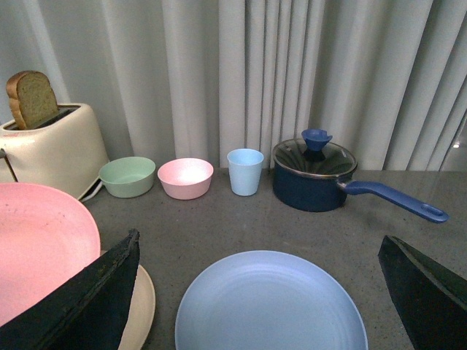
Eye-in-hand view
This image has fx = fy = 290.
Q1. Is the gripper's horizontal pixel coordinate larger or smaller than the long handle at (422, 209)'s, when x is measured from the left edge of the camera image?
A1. smaller

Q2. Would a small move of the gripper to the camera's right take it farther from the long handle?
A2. no

